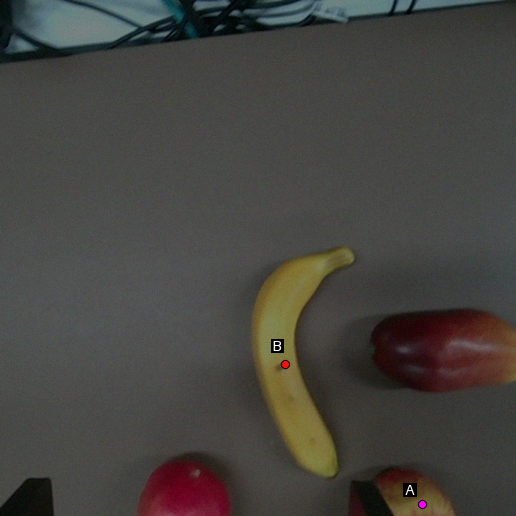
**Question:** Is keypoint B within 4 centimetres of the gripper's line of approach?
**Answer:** Nope

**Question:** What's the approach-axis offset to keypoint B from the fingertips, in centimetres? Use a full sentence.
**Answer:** The fingertips would draw even with keypoint B after a forward move of 23.7 centimetres.

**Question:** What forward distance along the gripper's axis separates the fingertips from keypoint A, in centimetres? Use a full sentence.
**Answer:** Moving straight along its axis, the tool tip reaches the level of keypoint A after 20.2 centimetres.

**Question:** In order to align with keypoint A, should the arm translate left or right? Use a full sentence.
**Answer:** Relative to my fingers, keypoint A is on my right.

